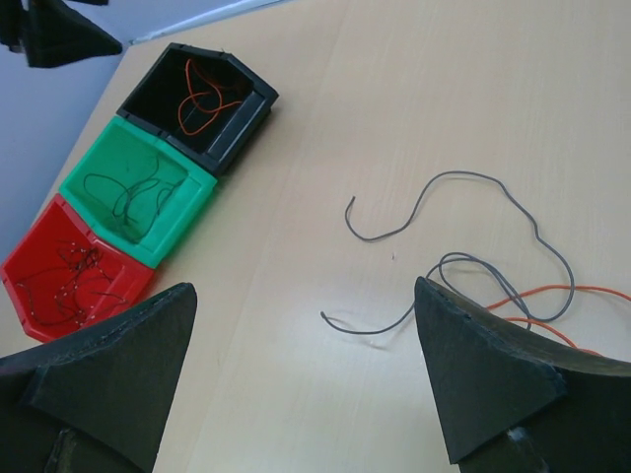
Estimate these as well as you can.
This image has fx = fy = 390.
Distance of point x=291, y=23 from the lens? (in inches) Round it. Roughly 21 inches
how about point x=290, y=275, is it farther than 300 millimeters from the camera Yes
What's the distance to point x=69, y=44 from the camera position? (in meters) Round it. Roughly 0.35 meters
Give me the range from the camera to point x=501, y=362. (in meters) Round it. Roughly 0.08 meters
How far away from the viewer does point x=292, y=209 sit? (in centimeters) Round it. Roughly 40 centimeters
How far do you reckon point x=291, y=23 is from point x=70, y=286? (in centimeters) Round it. Roughly 47 centimeters
